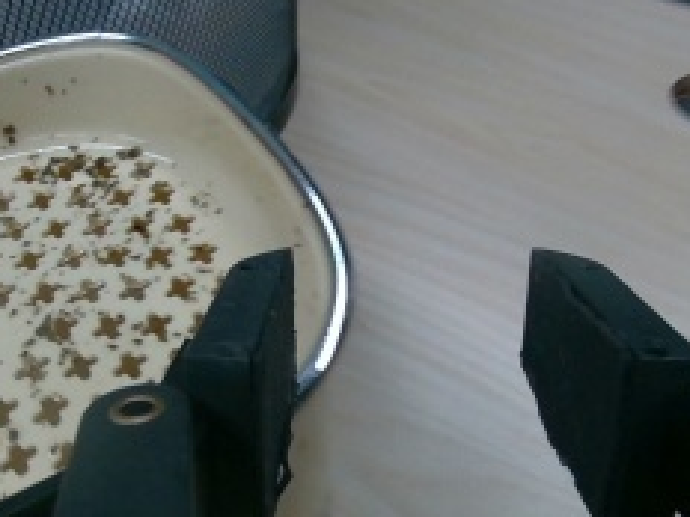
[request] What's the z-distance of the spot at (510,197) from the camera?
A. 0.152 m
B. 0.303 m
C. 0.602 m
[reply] B
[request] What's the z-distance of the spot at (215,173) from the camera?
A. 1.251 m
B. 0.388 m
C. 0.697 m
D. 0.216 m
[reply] D
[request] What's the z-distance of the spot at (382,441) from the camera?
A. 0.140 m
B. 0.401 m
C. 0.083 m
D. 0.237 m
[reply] D
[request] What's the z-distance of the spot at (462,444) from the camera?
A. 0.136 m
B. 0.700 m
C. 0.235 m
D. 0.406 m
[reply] C
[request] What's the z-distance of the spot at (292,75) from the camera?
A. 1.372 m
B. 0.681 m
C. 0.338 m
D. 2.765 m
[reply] C
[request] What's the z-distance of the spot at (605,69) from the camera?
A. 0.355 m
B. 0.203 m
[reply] A
